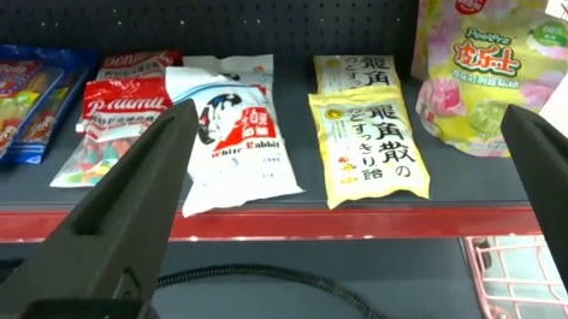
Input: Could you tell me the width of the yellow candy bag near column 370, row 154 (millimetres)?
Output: Roughly 114 millimeters.
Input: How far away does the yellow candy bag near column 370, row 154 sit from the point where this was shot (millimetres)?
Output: Roughly 473 millimeters.
